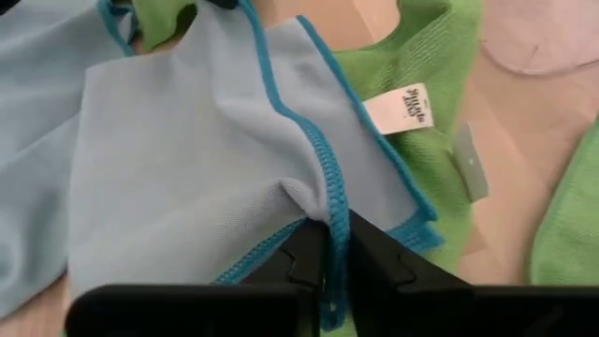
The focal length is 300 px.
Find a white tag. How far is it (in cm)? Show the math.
Location: (400, 112)
Edge pixels: (370, 118), (429, 103)
Size in the image = √((429 - 370)² + (118 - 103)²) = 61 px
Actual size ≈ 3.1 cm
Distance = focal length × actual size / size in the image = 300 × 3.1 / 61 = 15.2 cm
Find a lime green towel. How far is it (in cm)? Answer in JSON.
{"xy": [564, 265], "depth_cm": 14.2}
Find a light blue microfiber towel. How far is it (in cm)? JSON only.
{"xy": [219, 157], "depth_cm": 17.1}
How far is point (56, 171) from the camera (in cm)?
19.7
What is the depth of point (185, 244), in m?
0.152
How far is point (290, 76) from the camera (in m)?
0.186
